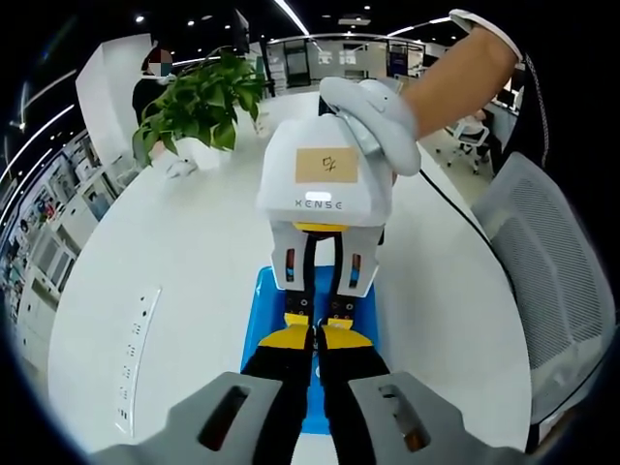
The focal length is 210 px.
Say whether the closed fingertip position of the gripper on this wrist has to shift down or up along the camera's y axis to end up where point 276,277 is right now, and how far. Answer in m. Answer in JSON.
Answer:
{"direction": "up", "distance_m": 0.022}

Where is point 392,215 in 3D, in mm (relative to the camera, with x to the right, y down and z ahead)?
(134, -31, 330)

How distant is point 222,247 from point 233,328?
145 millimetres

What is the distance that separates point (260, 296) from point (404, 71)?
614.8 cm

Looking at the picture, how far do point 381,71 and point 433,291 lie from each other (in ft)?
19.551

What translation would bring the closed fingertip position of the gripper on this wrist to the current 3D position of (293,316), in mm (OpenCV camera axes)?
(-22, 12, 49)

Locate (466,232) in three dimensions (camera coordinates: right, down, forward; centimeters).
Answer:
(26.5, -0.1, 28.5)

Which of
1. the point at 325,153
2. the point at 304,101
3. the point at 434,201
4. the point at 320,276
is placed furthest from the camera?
the point at 304,101

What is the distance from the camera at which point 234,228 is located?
347 mm

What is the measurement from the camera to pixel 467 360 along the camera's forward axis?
0.512 ft

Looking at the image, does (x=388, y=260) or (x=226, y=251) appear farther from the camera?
(x=226, y=251)

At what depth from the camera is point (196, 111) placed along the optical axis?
0.357 metres

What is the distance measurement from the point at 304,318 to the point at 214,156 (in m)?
0.532

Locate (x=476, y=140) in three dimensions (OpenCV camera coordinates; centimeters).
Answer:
(160.0, -91.6, 139.2)

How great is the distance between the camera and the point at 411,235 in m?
0.297

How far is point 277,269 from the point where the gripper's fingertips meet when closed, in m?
0.065

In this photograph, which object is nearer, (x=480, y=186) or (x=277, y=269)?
(x=277, y=269)

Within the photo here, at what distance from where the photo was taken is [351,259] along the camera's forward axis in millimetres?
153

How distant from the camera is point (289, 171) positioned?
0.269 feet

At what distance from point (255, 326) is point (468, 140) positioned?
2.249m

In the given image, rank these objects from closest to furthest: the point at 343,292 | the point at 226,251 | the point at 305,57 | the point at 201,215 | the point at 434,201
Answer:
the point at 343,292 → the point at 226,251 → the point at 434,201 → the point at 201,215 → the point at 305,57

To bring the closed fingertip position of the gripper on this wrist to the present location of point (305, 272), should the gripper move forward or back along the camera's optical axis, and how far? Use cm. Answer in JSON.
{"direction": "forward", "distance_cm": 4.7}

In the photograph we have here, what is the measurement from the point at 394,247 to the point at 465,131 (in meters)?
2.028

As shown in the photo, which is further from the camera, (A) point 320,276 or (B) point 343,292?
(A) point 320,276

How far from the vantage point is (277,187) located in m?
0.083

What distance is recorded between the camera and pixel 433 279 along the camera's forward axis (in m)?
0.241

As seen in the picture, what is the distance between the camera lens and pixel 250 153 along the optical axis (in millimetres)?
565
